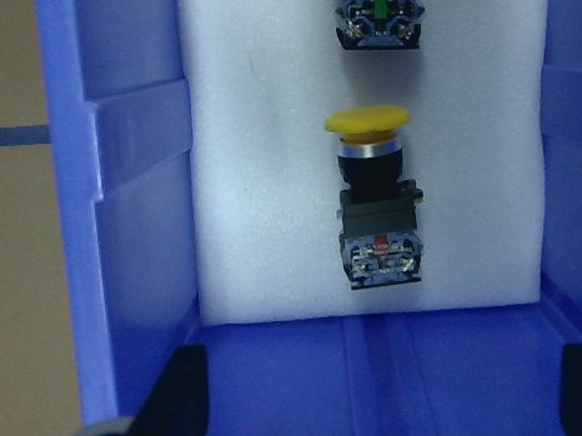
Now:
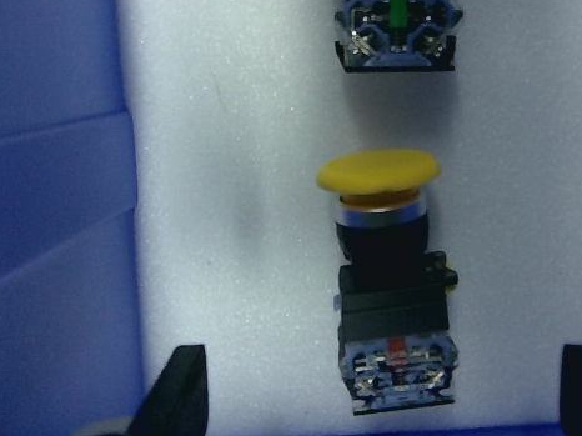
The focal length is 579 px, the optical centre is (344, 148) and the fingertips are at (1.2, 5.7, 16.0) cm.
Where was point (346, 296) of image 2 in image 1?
[345, 207]
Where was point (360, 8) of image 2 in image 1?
[354, 5]
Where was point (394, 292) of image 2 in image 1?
[379, 203]
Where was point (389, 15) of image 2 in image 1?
[373, 10]
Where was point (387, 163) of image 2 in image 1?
[373, 114]
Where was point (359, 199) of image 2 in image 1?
[353, 137]
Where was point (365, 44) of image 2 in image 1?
[357, 30]
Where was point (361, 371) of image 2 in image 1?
[356, 259]
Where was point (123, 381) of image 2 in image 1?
[183, 275]
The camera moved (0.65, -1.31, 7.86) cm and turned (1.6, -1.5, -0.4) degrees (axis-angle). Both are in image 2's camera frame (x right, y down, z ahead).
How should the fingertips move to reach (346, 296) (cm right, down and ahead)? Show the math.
In image 1: (345, 207)
Lens distortion: small
With the camera's turn undone = (345, 207) rotated by (-1.6, 1.5, 0.4) degrees = (360, 223)
Shift in y = 223 - 296 = -73 px
Pixels from centre = 223 - 148 = 75 px
Depth = (focal length * move down - pixels from centre * move ahead) / shift = (579 * (-1.31) - 75 * 7.86) / (-73) = (-758.49 - 589.5) / (-73) = -1347.99 / (-73) = 18.5 cm
Right of the camera = (x - centre x) * depth / focal length = (346 - 344) * 18.5 / 579 = 0.1 cm
Down from the camera = (y - centre y) * depth / focal length = (296 - 148) * 18.5 / 579 = 4.7 cm
Offset = (right, down, depth) - fingertips = (0.1, 4.7, 18.5) - (1.2, 5.7, 16.0) = (-1.1, -1.0, 2.5) cm
Between the fingers? no
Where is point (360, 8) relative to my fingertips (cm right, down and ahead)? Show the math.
In image 1: (354, 5)
Lens distortion: small, but the shift is too small to rely on once the turn is undone
Depth ≈ 17.0 cm
Right of the camera = (x - centre x) * depth / focal length = (360 - 344) * 17.0 / 579 = 0.5 cm
Down from the camera = (y - centre y) * depth / focal length = (8 - 148) * 17.0 / 579 = -4.1 cm
Offset = (right, down, depth) - fingertips = (0.5, -4.1, 17.0) - (1.2, 5.7, 16.0) = (-0.7, -9.8, 1.0) cm
Between the fingers? no
